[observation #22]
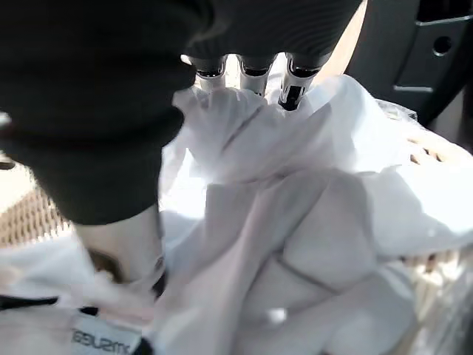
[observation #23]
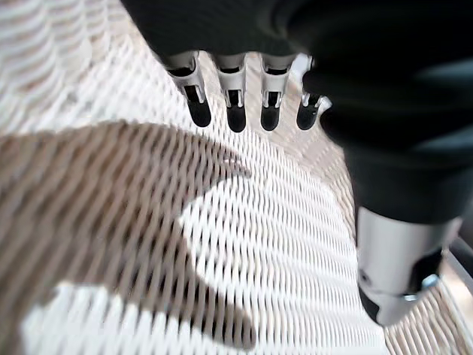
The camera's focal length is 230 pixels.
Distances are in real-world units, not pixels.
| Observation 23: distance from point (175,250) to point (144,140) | 60 millimetres |
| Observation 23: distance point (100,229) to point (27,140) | 42 millimetres |
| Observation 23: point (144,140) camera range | 126 millimetres |
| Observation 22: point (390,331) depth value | 104 millimetres |
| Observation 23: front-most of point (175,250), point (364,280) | Point (364,280) |
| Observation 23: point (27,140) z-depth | 89 millimetres |
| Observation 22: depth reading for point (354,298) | 110 millimetres |
